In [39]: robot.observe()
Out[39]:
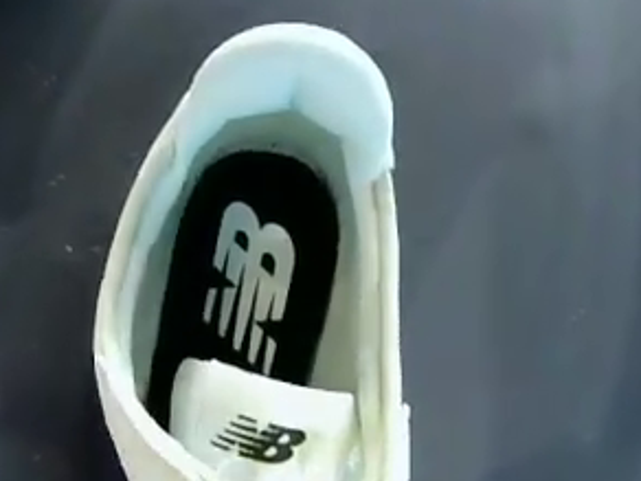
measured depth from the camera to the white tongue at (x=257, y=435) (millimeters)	105
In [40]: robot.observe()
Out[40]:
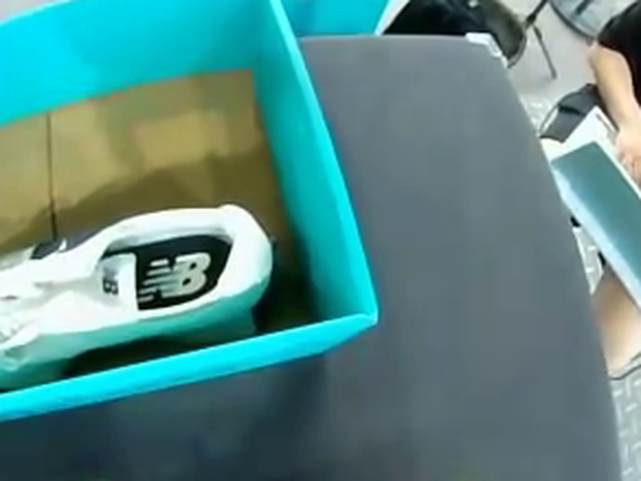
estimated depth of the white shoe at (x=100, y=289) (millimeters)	267
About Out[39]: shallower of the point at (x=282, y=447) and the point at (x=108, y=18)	point at (x=282, y=447)
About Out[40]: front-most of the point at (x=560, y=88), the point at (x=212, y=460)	point at (x=212, y=460)
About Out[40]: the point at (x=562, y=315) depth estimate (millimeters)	440
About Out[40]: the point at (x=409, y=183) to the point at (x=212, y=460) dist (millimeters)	314
